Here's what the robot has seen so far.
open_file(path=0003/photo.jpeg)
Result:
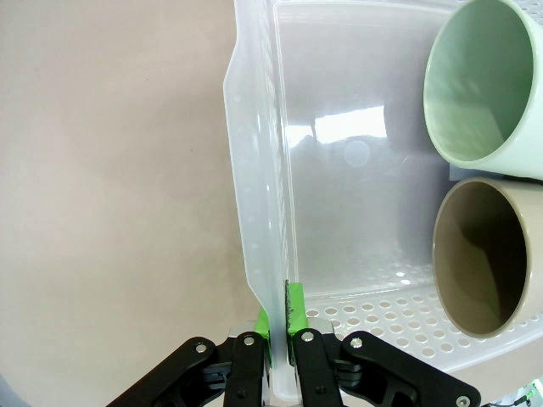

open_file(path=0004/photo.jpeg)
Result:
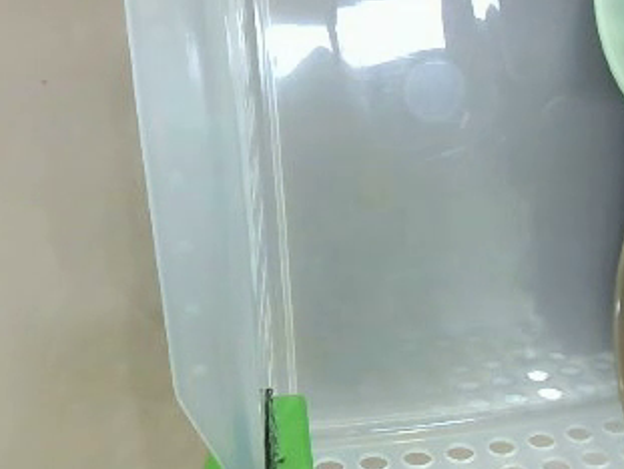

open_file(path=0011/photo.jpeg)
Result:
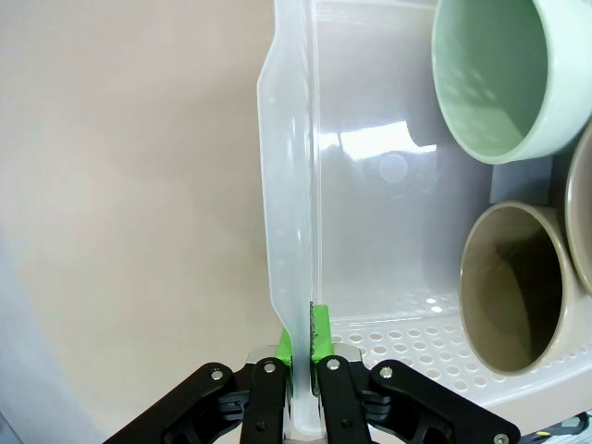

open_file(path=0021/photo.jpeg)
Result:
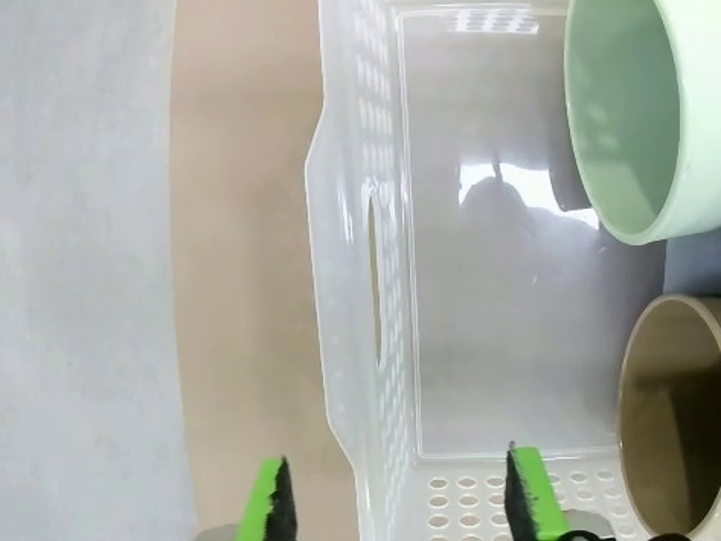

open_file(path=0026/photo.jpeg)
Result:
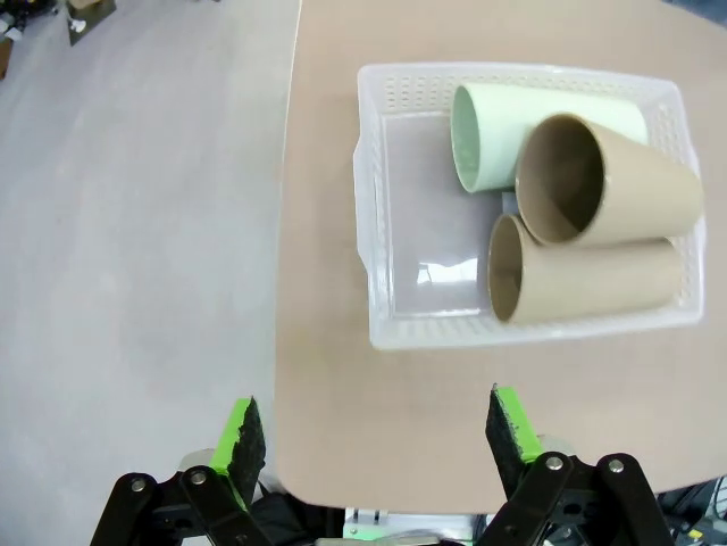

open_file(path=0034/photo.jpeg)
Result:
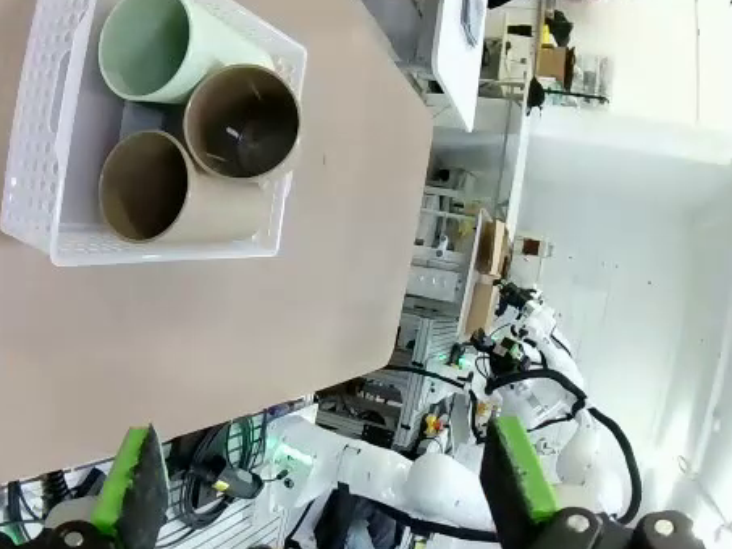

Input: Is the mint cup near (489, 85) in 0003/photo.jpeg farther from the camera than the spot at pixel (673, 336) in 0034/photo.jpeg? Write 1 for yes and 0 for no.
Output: 0
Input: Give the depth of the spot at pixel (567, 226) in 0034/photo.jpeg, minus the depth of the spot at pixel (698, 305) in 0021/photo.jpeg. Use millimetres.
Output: 4458
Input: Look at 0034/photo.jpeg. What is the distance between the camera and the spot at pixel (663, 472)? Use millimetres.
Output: 3923
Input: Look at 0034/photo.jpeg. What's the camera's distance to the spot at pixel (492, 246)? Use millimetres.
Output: 2882
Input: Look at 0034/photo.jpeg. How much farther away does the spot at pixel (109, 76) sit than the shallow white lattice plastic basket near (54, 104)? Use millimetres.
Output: 56
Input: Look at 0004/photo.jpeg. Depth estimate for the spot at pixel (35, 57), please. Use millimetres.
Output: 167
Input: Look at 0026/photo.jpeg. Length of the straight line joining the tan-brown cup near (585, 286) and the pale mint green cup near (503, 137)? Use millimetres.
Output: 119
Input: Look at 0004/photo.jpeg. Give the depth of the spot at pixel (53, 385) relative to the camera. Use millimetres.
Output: 196
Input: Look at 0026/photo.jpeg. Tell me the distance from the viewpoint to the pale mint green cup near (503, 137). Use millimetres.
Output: 262
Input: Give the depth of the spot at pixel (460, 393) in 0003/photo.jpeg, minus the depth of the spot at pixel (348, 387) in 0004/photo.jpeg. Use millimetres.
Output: -133
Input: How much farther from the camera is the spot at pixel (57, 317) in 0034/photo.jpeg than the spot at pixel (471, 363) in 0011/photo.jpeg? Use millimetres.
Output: 260
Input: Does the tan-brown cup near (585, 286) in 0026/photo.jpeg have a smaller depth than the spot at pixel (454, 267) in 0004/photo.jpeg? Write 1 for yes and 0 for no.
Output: 0
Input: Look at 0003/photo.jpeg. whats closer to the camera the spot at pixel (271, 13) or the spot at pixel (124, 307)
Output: spot at pixel (271, 13)
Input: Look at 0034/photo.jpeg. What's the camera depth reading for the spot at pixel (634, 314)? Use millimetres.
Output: 4416
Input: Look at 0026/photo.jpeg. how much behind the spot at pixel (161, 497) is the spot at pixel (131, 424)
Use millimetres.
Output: 1155
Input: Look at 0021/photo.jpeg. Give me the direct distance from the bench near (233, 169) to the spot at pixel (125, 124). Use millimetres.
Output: 668
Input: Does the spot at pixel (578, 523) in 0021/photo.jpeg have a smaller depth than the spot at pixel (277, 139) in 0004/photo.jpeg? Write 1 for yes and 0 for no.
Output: 1
